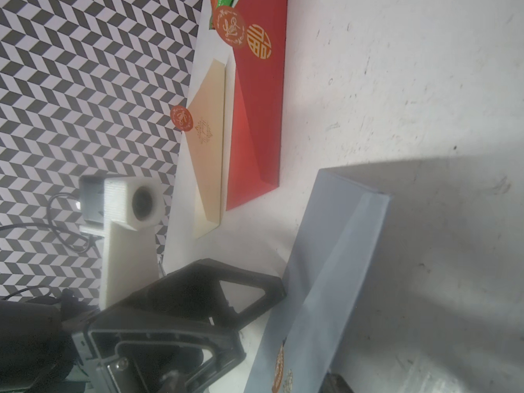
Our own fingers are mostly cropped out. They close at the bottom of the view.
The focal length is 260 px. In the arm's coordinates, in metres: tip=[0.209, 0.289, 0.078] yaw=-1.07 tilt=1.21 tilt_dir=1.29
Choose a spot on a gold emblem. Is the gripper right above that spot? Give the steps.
Gold emblem: at (258, 37)
Going straight down, the gripper lands at: (368, 367)
Offset right in the image ≈ -0.043 m
Offset up in the image ≈ 0.216 m
Image right, in the arm's axes = (cos(yaw), sin(yaw)) = (cos(-1.07), sin(-1.07)) = (0.480, -0.877)
Image up, in the arm's axes = (-sin(yaw), cos(yaw)) = (0.877, 0.480)
Move = offset right × image right + offset up × image up = -0.043 × (0.480, -0.877) + 0.216 × (0.877, 0.480) = (0.169, 0.141) m
New position = tip + move = (0.209, 0.289) + (0.169, 0.141) = (0.378, 0.430) m
Length of the move = √(0.169² + 0.141²) = 0.220 m
Lined up (within 0.02 m)? 0.220 ≥ 0.02, so no
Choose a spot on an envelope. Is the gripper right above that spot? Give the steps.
Envelope: at (258, 88)
Going straight down, the gripper lands at: (368, 367)
Offset right in the image ≈ -0.050 m
Offset up in the image ≈ 0.180 m
Image right, in the arm's axes = (cos(yaw), sin(yaw)) = (cos(-1.07), sin(-1.07)) = (0.480, -0.877)
Image up, in the arm's axes = (-sin(yaw), cos(yaw)) = (0.877, 0.480)
Move = offset right × image right + offset up × image up = -0.050 × (0.480, -0.877) + 0.180 × (0.877, 0.480) = (0.134, 0.130) m
New position = tip + move = (0.209, 0.289) + (0.134, 0.130) = (0.343, 0.419) m
Length of the move = √(0.134² + 0.130²) = 0.187 m
Lined up (within 0.02 m)? 0.187 ≥ 0.02, so no
